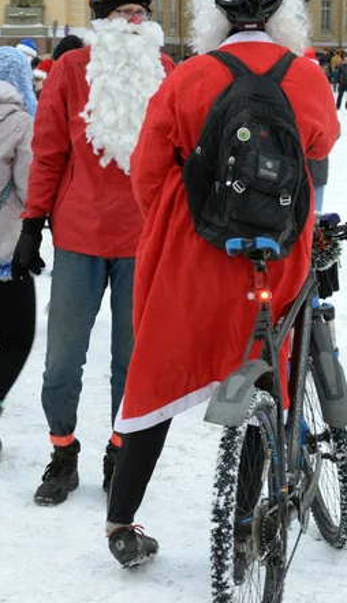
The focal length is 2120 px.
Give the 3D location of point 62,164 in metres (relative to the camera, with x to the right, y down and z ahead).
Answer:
(-0.38, -0.46, 7.18)

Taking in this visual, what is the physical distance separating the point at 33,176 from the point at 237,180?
6.86 ft

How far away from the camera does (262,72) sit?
5465 mm

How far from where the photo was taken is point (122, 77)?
277 inches

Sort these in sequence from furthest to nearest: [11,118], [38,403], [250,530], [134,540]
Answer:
[38,403], [11,118], [134,540], [250,530]

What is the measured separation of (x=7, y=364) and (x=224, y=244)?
2901 millimetres

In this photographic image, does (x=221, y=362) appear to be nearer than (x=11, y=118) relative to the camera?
Yes

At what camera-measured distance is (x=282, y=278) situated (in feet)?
18.6

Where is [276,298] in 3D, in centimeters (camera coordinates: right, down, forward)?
(28, -1, 570)

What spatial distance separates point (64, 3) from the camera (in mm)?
66175

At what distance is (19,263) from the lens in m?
7.31

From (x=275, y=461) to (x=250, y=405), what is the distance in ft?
1.44

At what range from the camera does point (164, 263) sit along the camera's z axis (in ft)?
18.4

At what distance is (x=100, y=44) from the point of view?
23.0 ft

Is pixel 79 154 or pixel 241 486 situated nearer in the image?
pixel 241 486

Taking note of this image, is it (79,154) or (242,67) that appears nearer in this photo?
(242,67)

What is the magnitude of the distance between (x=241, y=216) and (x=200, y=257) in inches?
11.5

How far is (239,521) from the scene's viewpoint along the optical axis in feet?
17.3

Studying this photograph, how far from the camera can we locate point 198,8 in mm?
5771

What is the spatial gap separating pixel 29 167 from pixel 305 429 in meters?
2.09

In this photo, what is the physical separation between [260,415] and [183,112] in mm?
831

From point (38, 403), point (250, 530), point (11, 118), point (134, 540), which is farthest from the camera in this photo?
point (38, 403)

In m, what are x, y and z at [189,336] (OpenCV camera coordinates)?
(0.04, 0.09, 5.62)
